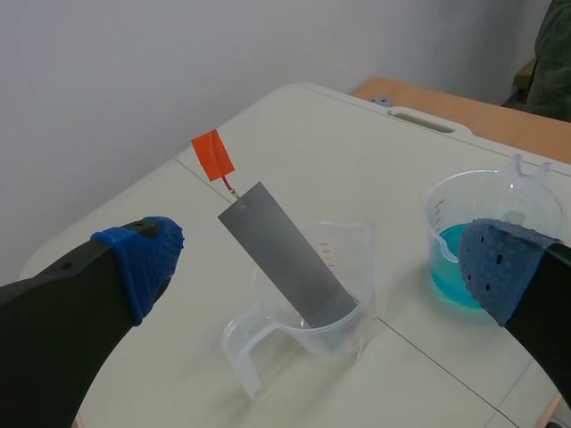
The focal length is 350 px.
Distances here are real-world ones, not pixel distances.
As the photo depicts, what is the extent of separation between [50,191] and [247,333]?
0.523 meters

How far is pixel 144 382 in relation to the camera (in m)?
0.323

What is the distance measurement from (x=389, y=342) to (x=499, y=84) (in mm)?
1726

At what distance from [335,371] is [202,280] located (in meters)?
0.177

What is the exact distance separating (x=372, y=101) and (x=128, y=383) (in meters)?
0.881

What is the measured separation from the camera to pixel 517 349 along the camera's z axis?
0.874 ft

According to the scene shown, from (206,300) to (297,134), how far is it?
0.289m

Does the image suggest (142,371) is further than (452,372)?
Yes

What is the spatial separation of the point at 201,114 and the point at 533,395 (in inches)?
26.32

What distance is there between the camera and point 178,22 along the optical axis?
59.8 centimetres

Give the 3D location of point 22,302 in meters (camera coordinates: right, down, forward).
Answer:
(-0.046, 0.014, 0.060)

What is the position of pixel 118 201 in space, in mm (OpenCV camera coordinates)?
(-258, -31, 529)

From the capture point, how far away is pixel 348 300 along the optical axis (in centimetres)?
29.9

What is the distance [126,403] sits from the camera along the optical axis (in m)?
0.312

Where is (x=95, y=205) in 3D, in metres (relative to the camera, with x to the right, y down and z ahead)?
(-0.362, -0.030, 0.652)

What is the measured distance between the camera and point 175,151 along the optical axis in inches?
27.84

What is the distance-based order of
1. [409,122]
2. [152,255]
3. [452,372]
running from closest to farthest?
[152,255], [452,372], [409,122]

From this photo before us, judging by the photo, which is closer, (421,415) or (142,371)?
(421,415)

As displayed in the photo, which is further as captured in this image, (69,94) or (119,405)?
(69,94)

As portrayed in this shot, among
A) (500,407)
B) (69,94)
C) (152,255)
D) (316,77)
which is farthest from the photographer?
(316,77)

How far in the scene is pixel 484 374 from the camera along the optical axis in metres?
0.261

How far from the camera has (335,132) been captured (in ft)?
1.678

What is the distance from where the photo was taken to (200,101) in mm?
691
